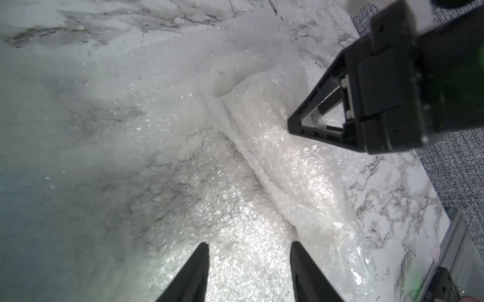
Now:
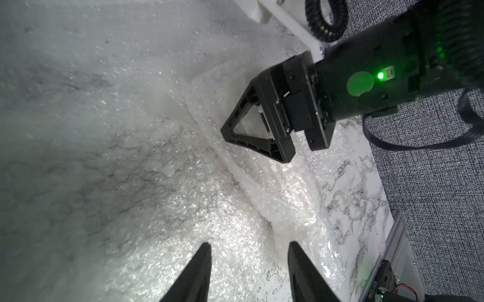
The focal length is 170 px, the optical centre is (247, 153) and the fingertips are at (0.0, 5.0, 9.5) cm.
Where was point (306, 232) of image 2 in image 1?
[333, 236]
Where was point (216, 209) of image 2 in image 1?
[239, 215]
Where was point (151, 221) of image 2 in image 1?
[182, 227]
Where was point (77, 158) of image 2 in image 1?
[122, 177]
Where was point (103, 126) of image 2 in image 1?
[140, 149]
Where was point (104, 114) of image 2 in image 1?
[140, 139]
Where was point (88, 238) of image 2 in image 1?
[133, 242]
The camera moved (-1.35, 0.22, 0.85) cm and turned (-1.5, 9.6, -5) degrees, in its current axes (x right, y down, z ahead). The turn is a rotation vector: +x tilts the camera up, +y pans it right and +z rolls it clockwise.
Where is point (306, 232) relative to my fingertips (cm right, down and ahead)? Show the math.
Match in image 1: (333, 236)
Lens distortion: small
Corrected for the turn = (333, 236) rotated by (1.5, -9.6, 5) degrees = (292, 231)
Shift in x = 292 - 306 = -14 px
Pixels from centre = 292 - 247 = 45 px
Depth = (focal length * move right - pixels from centre * move ahead) / shift = (170 * (-1.35) - 45 * 0.85) / (-14) = (-229.5 - 38.25) / (-14) = -267.75 / (-14) = 19.1 cm
Right of the camera: about 6.6 cm
Down from the camera: about 8.3 cm
Offset = (right, down, depth) - fingertips = (6.6, 8.3, 19.1) - (0.0, 5.0, 9.5) = (6.6, 3.3, 9.6) cm
Between the fingers? no
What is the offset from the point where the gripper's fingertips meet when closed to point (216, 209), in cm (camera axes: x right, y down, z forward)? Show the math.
Match in image 1: (239, 215)
Lens distortion: small
Corrected for the turn = (239, 215) rotated by (1.5, -9.6, 5) degrees = (205, 209)
Shift in x = 205 - 216 = -11 px
Pixels from centre = 205 - 247 = -42 px
Depth = (focal length * move right - pixels from centre * move ahead) / shift = (170 * (-1.35) - (-42) * 0.85) / (-11) = (-229.5 - (-35.7)) / (-11) = -193.8 / (-11) = 17.6 cm
Right of the camera: about -3.2 cm
Down from the camera: about 5.4 cm
Offset = (right, down, depth) - fingertips = (-3.2, 5.4, 17.6) - (0.0, 5.0, 9.5) = (-3.2, 0.4, 8.1) cm
Between the fingers? no
